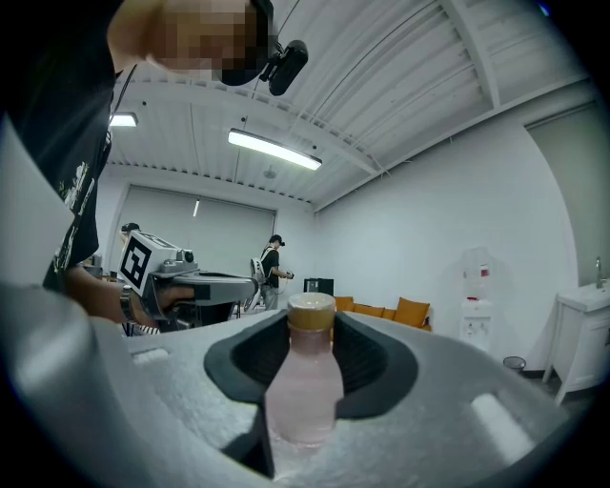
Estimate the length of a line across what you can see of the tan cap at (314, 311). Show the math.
Physical size ~ 3.3 cm
Endpoints: (288, 311), (335, 311)
Size in pixels = 335 - 288 = 47 px
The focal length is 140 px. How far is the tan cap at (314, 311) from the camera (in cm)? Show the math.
Distance = focal length * physical size / size in pixels = 140 * 3.3 / 47 = 9.8 cm
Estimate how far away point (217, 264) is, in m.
2.846
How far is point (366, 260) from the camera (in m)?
2.409
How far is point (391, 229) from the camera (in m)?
2.055
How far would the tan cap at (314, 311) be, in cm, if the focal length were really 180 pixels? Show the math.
Distance = focal length * physical size / size in pixels = 180 * 3.3 / 47 = 12.6 cm
